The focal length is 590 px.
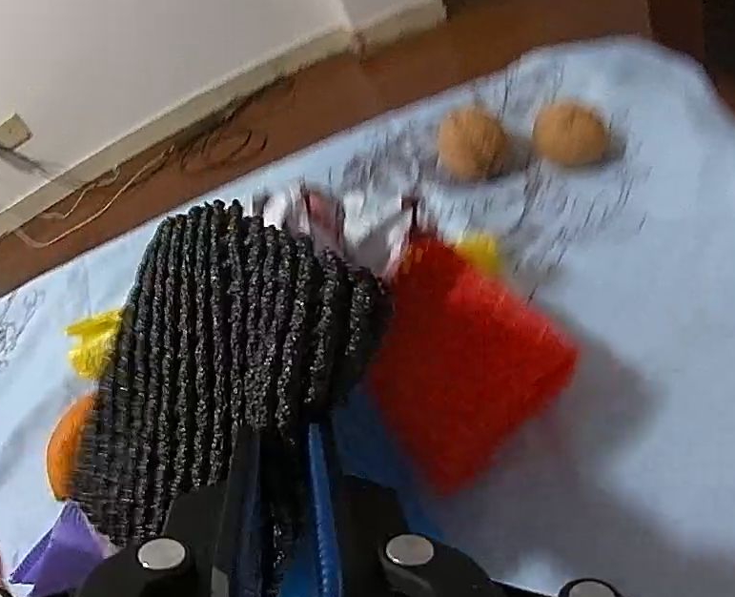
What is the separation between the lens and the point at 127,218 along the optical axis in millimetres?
1415

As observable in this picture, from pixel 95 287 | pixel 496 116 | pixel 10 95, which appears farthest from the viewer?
pixel 10 95

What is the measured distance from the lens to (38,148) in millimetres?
1530

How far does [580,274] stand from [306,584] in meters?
0.154

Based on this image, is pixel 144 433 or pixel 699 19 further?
pixel 699 19

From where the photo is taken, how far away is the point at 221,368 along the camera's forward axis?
13.2 centimetres

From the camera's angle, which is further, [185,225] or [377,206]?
[377,206]

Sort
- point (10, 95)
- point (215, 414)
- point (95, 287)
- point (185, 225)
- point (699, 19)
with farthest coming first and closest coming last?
point (10, 95) > point (699, 19) > point (95, 287) > point (185, 225) > point (215, 414)

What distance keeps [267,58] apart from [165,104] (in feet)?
1.093

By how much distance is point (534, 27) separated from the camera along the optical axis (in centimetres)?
145.6

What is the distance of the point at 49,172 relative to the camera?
1.580 meters

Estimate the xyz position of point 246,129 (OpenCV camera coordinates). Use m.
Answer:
(-0.318, -0.456, 1.507)

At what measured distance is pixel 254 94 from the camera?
1.643 metres

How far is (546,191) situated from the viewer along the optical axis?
26.2 centimetres

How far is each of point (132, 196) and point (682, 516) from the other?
1.550m

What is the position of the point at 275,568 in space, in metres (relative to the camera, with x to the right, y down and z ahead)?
(-0.019, 0.061, 0.121)

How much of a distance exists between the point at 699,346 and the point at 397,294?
0.113 m

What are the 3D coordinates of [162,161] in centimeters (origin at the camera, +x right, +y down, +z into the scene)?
(-56.9, -38.7, 154.5)

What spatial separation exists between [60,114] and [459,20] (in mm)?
1218

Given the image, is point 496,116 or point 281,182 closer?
point 496,116

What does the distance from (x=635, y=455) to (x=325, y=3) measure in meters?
1.690

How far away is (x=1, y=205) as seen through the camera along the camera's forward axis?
1.570 metres

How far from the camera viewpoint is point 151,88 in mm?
1556
